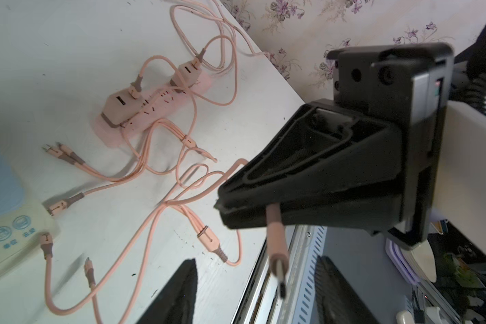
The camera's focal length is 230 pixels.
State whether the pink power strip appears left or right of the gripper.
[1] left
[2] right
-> [1] left
